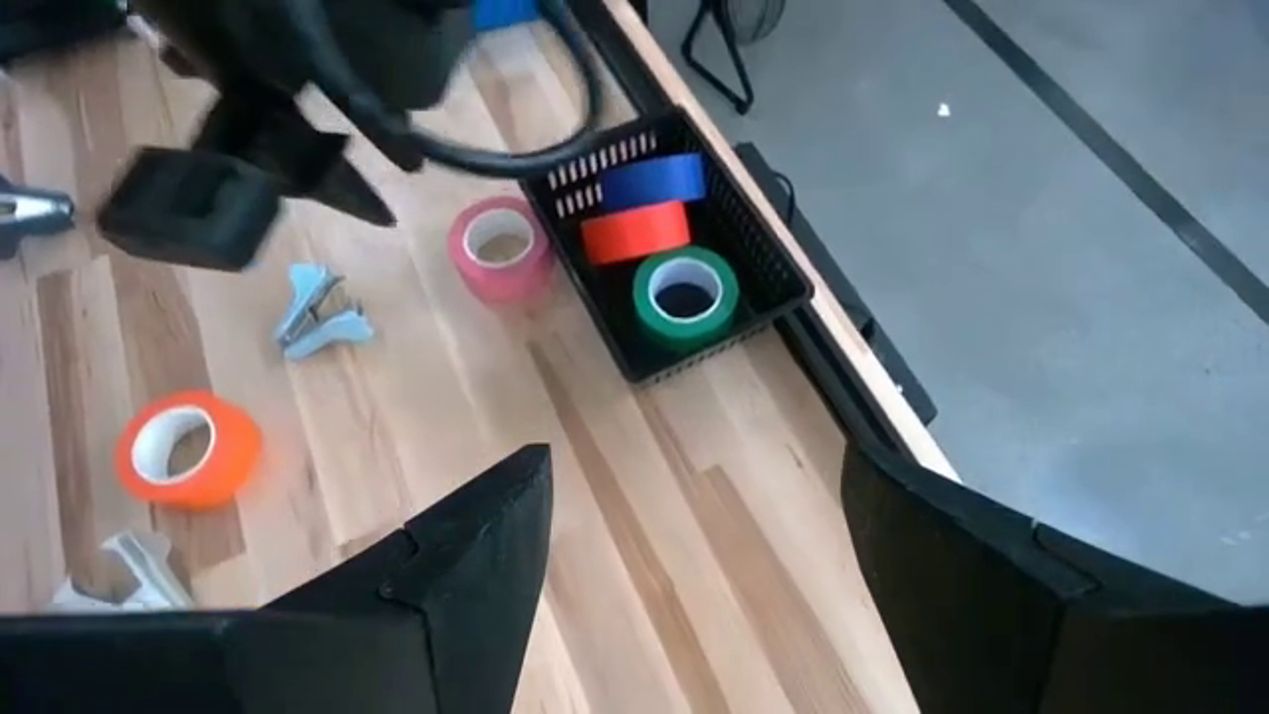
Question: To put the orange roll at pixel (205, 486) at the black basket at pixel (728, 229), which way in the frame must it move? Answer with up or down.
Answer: up

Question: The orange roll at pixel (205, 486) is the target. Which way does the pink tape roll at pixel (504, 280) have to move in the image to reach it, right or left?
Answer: left

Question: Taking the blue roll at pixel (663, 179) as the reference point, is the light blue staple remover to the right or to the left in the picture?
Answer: left

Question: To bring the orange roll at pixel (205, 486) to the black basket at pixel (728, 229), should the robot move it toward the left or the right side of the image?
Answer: right

